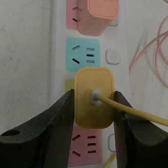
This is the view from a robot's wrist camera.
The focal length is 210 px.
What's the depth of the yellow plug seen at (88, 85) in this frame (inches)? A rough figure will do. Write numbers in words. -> Six inches
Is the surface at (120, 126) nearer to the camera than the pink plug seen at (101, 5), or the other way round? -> The surface at (120, 126)
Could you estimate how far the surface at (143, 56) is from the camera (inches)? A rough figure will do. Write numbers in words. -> Ten inches
